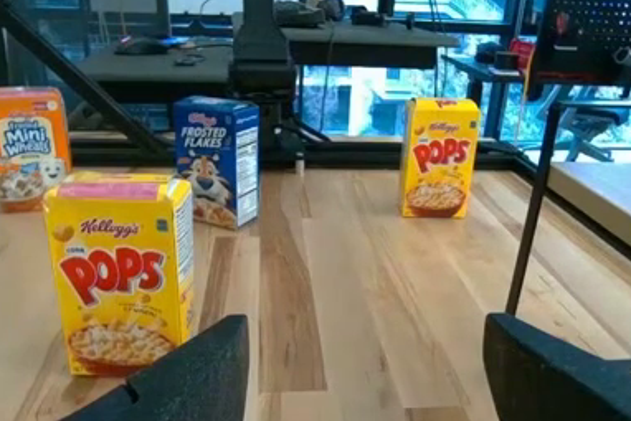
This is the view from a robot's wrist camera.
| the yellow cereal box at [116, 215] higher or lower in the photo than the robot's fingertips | higher |
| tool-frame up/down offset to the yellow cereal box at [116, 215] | down by 3.4 cm |
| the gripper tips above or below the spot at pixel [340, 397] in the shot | above |
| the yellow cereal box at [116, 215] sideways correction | left by 12.5 cm |
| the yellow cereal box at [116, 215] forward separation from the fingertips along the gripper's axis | 18.7 cm |
